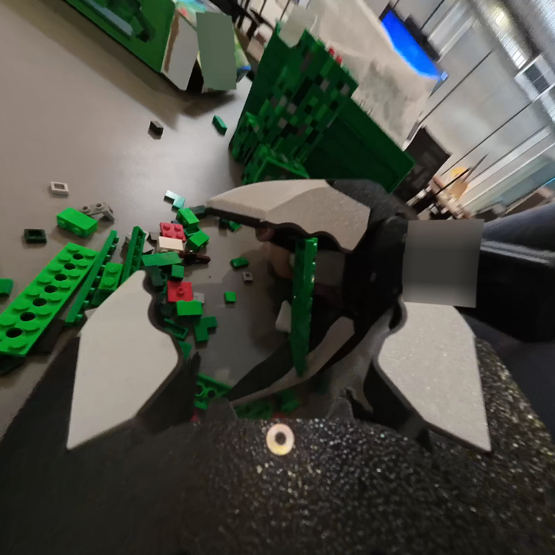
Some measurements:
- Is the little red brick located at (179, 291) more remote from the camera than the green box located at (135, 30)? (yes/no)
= no
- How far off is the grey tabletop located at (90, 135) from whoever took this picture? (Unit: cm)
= 19.0
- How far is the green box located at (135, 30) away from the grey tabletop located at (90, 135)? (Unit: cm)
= 20.7
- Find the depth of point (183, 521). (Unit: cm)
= 3.9
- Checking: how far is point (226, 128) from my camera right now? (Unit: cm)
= 32.6
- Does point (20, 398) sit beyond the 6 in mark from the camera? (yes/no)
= no
